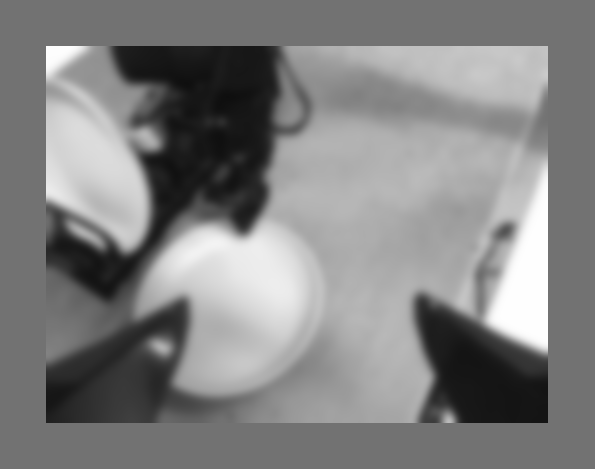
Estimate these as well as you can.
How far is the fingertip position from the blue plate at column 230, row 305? roughly 28.7cm
